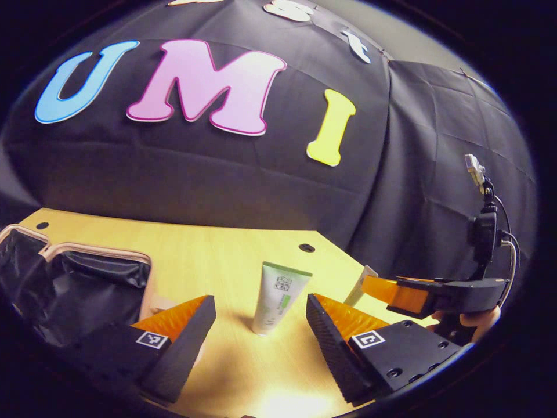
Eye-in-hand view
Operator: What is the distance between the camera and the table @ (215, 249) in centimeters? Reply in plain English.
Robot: 42.2 cm from the camera.
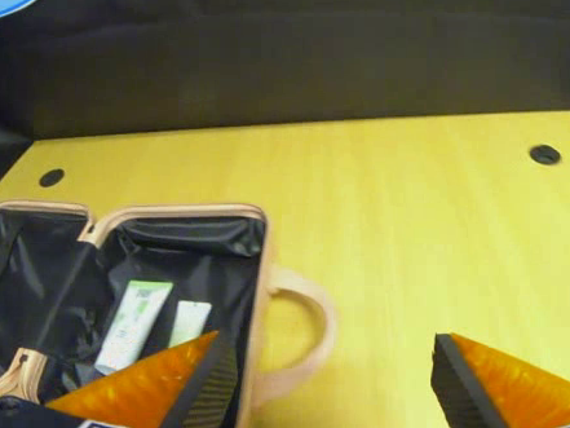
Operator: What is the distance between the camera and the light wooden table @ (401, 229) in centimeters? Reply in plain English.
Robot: 51.7 cm from the camera.
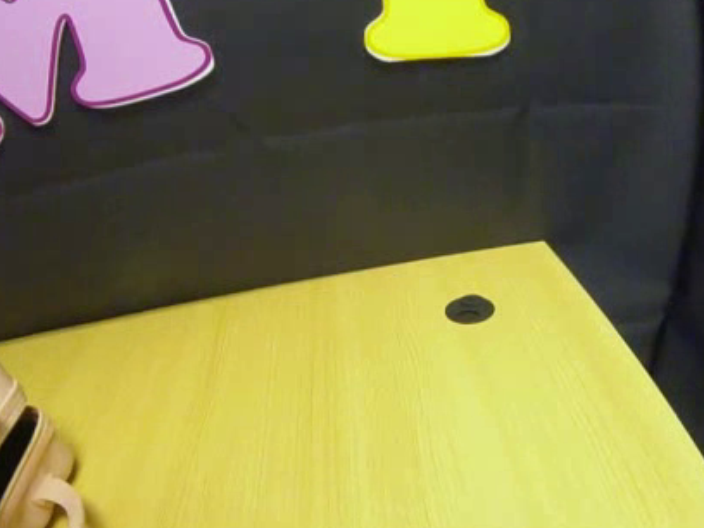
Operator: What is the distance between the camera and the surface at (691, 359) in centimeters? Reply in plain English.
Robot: 75.4 cm from the camera.
